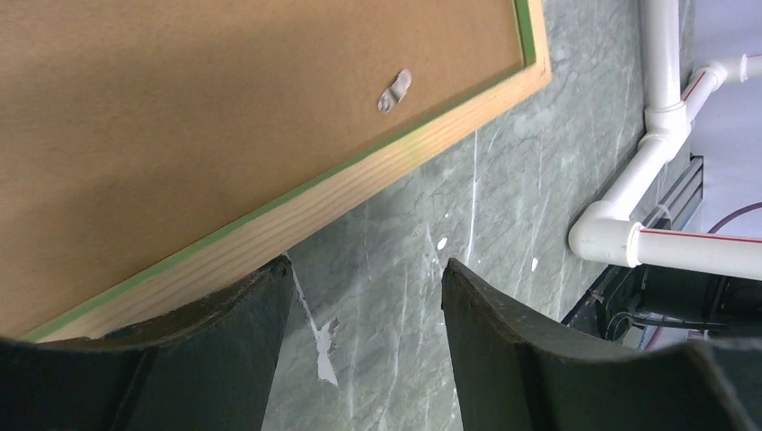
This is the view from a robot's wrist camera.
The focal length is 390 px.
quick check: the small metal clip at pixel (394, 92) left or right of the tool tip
Right
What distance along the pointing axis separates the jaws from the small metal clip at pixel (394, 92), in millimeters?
65 millimeters
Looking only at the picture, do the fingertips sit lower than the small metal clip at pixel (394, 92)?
Yes
